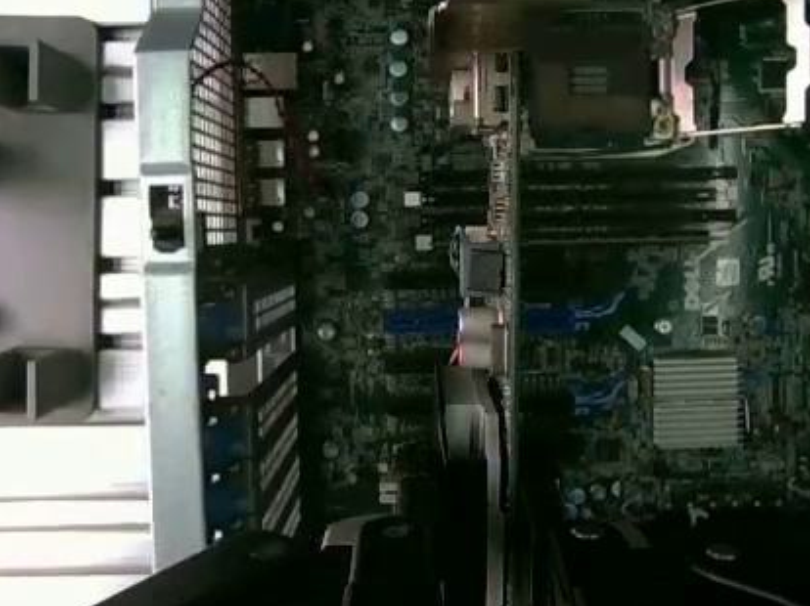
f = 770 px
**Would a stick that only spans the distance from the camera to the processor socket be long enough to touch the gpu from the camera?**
yes

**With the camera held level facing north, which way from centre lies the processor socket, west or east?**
east

